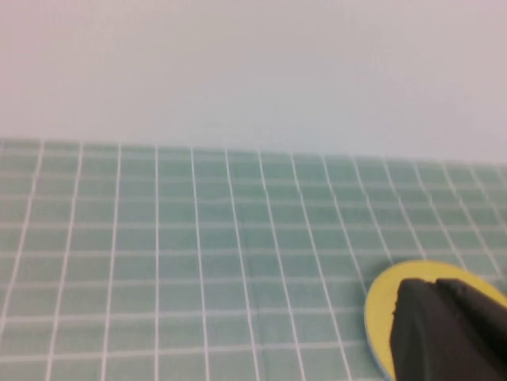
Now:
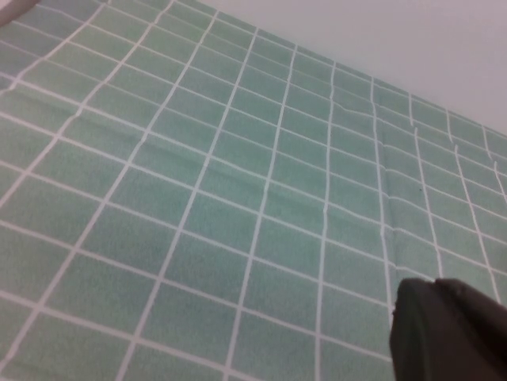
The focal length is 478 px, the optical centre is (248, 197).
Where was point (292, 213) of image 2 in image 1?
[180, 338]
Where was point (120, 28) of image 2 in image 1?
[6, 214]
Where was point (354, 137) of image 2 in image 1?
[218, 231]
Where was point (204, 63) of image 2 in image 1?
[83, 214]
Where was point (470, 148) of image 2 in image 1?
[312, 192]
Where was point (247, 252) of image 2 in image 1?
out of view
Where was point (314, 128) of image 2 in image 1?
[185, 238]
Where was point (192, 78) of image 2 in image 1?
[77, 238]
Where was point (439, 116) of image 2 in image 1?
[285, 168]
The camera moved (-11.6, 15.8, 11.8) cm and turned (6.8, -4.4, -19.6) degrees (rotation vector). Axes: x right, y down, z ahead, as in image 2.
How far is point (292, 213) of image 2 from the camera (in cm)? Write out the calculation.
Same point in image 1: (180, 338)
Lens distortion: small
Without the rotation = (180, 338) rotated by (-6.8, 4.4, 19.6) degrees = (160, 373)
Shift in y = 373 − 213 = 160 px
Pixels from centre = 373 − 197 = 176 px
Depth = (focal length × move down − pixels from centre × move ahead) / shift = (478 × 15.8 − 176 × 11.8) / 160 = (7552.4 − 2076.8) / 160 = 5475.6 / 160 = 34.2 cm
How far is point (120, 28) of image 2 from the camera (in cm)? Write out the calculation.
Same point in image 1: (6, 214)
Lens distortion: small
Without the rotation = (6, 214) rotated by (-6.8, 4.4, 19.6) degrees = (48, 195)
Shift in y = 195 − 28 = 167 px
Pixels from centre = 195 − 197 = -2 px
Depth = (focal length × move down − pixels from centre × move ahead) / shift = (478 × 15.8 − (-2) × 11.8) / 167 = (7552.4 − (-23.6)) / 167 = 7576 / 167 = 45.4 cm
